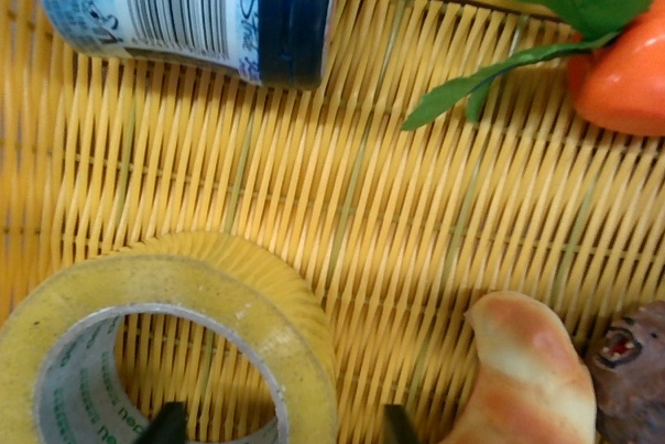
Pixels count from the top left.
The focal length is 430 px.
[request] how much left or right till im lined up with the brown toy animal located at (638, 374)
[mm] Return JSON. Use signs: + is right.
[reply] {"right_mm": 122}
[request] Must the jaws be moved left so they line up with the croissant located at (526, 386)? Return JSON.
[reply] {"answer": false}
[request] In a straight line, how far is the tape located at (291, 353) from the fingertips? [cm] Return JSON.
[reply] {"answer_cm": 5.1}
